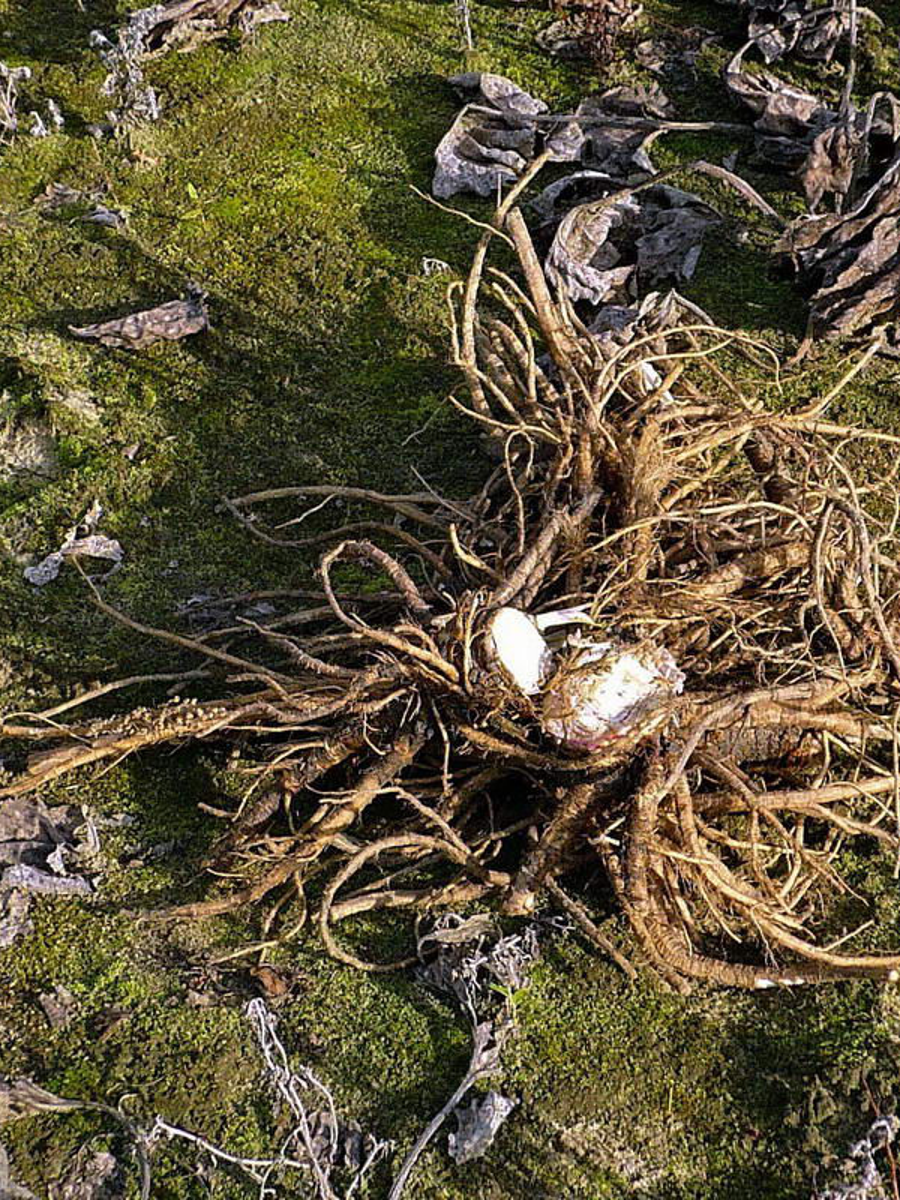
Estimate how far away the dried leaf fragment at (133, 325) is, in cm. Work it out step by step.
Edges: (70, 335), (205, 295)
Real size ≈ 37.7 cm
Size in the image = √((205 − 70)² + (335 − 295)²) = 141 px
Focal length ≈ 1270 px
Depth = focal length × real size ÷ size in the image = 1270 × 37.7 ÷ 141 = 339.6 cm
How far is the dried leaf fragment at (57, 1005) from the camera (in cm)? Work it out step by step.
Edges: (51, 990), (68, 1026)
Real size ≈ 6.8 cm
Size in the image = √((68 − 51)² + (1026 − 990)²) = 40 px
Depth = focal length × real size ÷ size in the image = 1270 × 6.8 ÷ 40 = 215.9 cm
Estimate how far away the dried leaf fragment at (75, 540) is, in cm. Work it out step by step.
Edges: (25, 580), (102, 505)
Real size ≈ 25.1 cm
Size in the image = √((102 − 25)² + (580 − 505)²) = 107 px
Depth = focal length × real size ÷ size in the image = 1270 × 25.1 ÷ 107 = 297.9 cm
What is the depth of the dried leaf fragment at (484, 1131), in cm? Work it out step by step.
Edges: (497, 1092), (454, 1162)
Real size ≈ 12.9 cm
Size in the image = √((497 − 454)² + (1162 − 1092)²) = 82 px
Depth = focal length × real size ÷ size in the image = 1270 × 12.9 ÷ 82 = 199.8 cm
